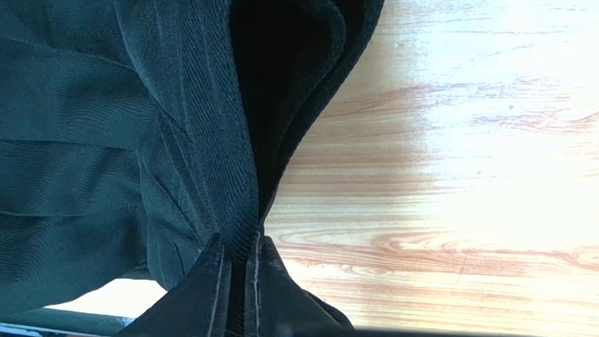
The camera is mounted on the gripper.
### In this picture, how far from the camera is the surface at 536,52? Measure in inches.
10.0 inches

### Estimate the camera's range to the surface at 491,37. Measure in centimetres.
25.4 centimetres

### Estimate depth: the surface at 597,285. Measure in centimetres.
29.3 centimetres

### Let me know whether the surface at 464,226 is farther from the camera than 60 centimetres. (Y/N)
N

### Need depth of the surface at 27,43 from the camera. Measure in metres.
0.287 metres

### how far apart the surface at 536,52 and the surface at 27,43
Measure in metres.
0.272 metres

